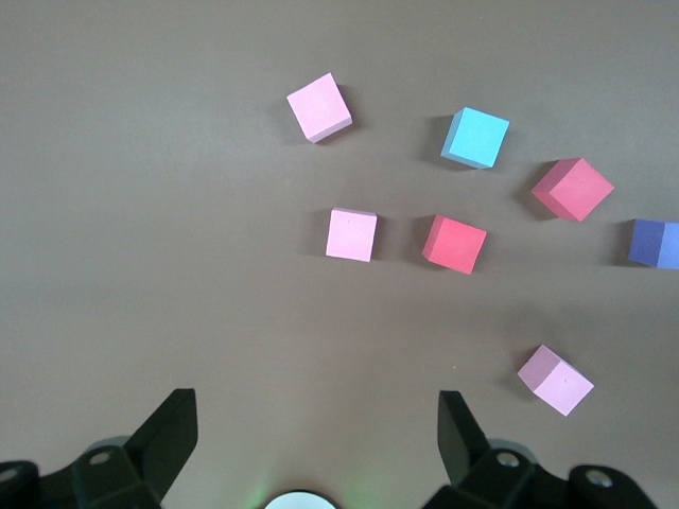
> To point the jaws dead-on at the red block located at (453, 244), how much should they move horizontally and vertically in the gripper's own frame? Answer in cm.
You'd move 15.6 centimetres right and 4.8 centimetres up.
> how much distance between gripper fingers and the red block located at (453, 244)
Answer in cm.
Distance is 41.8 centimetres.
